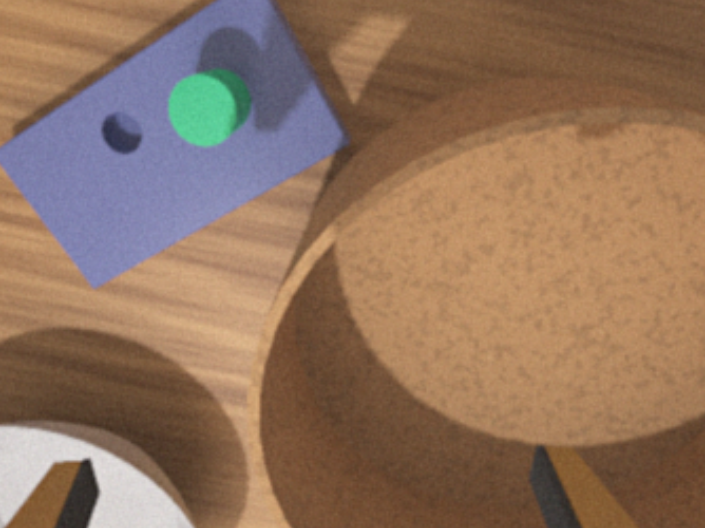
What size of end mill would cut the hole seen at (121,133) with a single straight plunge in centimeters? Roughly 1.2 cm.
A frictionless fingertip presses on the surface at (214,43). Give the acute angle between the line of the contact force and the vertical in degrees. Roughly 0 degrees.
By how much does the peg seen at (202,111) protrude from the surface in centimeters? Roughly 2.0 cm.
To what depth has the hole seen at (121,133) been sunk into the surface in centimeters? Roughly 0.8 cm.
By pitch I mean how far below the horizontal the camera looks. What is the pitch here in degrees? Roughly 69 degrees.
